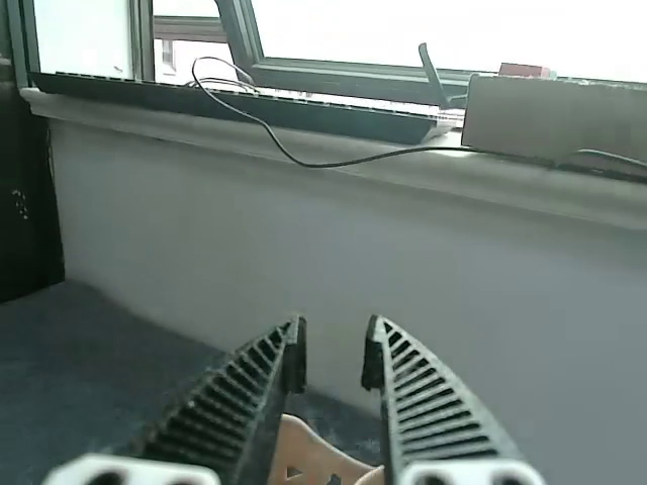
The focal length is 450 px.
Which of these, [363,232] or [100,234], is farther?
[100,234]

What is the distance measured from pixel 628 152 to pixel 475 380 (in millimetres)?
217

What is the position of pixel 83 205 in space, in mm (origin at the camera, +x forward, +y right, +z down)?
(593, -326, -48)

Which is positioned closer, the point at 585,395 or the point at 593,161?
the point at 593,161

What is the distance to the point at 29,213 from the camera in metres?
0.595

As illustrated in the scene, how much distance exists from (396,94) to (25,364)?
0.596m

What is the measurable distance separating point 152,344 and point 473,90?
0.453 m

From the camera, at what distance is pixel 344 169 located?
35.7cm

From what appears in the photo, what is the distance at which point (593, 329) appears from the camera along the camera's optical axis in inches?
13.09

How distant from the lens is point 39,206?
23.75 inches

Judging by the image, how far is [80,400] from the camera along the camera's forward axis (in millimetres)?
447

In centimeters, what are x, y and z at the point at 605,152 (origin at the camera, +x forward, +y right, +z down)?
(27.6, 16.2, -5.5)

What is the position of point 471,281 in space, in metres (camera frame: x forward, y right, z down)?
(0.366, 0.110, 0.031)

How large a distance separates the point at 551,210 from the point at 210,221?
33.5 centimetres

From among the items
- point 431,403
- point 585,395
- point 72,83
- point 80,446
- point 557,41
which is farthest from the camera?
point 557,41

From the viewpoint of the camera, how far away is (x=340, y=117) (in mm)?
360

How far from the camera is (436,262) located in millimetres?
377

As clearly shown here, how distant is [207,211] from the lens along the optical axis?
0.488 meters

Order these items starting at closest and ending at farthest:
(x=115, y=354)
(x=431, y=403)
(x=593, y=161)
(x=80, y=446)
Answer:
(x=431, y=403) → (x=593, y=161) → (x=80, y=446) → (x=115, y=354)

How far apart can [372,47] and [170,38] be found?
0.599 metres

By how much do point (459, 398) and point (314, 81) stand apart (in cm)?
73.5

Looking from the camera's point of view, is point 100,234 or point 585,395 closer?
point 585,395

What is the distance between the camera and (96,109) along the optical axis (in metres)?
0.480
